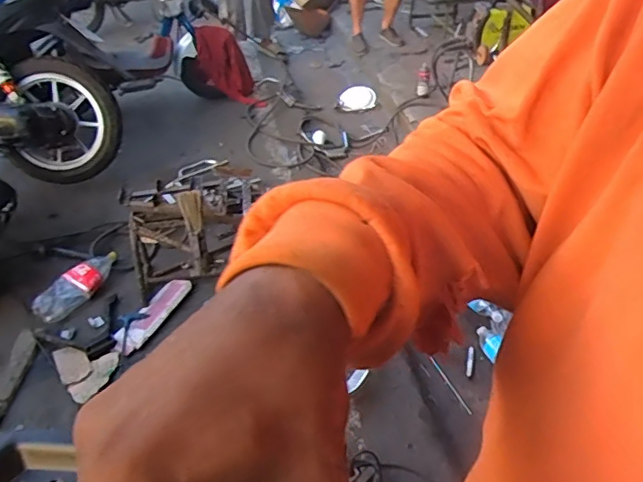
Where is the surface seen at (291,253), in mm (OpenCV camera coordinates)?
(-11, 5, 196)

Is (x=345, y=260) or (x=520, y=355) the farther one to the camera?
(x=520, y=355)

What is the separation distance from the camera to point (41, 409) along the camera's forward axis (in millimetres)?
1473

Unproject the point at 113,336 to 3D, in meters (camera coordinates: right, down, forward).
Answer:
(-0.651, 0.298, 1.661)

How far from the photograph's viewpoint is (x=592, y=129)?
9.19 inches

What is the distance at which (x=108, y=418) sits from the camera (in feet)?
0.525

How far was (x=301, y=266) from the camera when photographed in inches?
7.53

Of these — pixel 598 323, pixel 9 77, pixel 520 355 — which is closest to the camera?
pixel 598 323

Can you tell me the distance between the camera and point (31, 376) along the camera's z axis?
1530 millimetres

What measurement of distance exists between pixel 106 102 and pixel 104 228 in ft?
1.827

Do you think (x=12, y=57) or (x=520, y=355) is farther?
(x=12, y=57)

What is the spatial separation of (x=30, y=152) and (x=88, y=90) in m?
0.369

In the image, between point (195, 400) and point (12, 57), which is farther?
point (12, 57)

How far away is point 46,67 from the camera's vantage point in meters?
2.107

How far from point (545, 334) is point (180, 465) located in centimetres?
19.3

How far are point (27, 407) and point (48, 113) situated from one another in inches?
46.64

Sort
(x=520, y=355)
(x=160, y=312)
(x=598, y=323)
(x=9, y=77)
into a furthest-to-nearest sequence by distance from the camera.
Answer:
(x=9, y=77)
(x=160, y=312)
(x=520, y=355)
(x=598, y=323)

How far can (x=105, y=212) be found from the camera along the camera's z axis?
8.074 feet

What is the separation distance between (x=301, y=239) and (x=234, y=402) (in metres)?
0.069

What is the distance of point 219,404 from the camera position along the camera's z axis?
0.157 metres

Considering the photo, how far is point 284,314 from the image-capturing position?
0.579 feet

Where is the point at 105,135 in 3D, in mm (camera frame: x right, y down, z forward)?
(-884, -434, 2176)

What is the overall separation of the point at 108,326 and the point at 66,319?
0.150 metres
